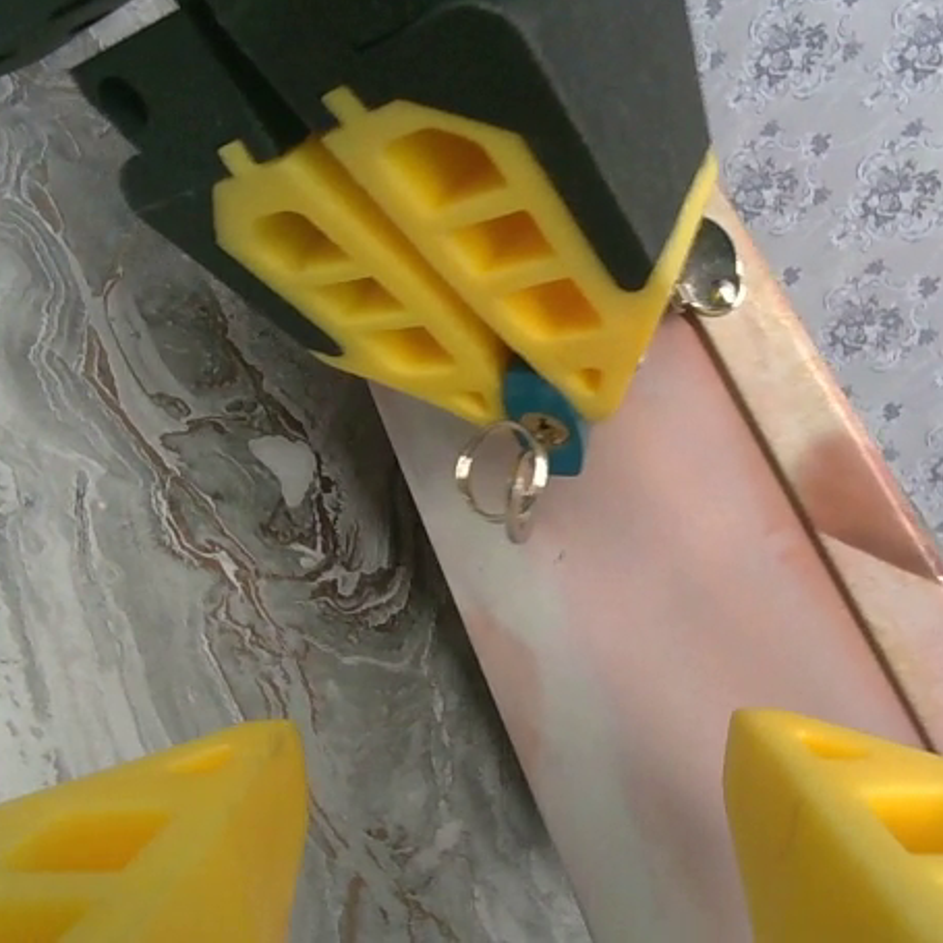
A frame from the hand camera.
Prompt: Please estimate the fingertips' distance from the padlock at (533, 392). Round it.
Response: Roughly 0.05 metres

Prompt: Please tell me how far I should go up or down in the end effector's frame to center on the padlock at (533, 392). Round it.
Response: 0.03 metres up

